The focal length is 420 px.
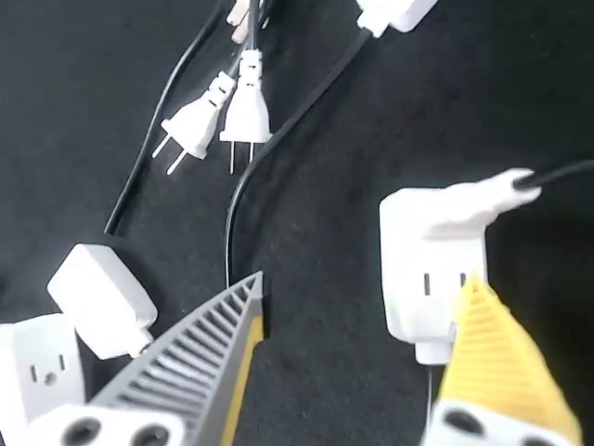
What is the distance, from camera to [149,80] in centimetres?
20.7

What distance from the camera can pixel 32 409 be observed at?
17.3 cm

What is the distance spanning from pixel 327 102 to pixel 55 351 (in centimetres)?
16.0

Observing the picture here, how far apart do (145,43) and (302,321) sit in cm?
15.5

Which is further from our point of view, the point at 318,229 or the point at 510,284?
the point at 318,229

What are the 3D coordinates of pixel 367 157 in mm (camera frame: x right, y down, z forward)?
(31, -24, 166)

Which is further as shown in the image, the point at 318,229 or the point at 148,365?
the point at 318,229

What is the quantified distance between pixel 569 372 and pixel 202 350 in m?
0.120

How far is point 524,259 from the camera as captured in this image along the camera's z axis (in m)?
0.144

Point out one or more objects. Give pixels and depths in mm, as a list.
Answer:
- socket (429, 279): 139 mm

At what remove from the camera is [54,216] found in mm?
217

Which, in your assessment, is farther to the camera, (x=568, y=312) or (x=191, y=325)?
(x=568, y=312)

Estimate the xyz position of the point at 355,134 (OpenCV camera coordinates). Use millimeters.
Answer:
(28, -33, 169)

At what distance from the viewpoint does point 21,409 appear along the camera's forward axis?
0.564ft

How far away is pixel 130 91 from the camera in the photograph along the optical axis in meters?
0.210

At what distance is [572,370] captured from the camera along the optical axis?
13.6 cm

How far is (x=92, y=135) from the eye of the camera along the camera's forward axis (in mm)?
215

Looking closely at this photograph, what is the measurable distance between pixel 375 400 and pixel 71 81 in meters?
0.214
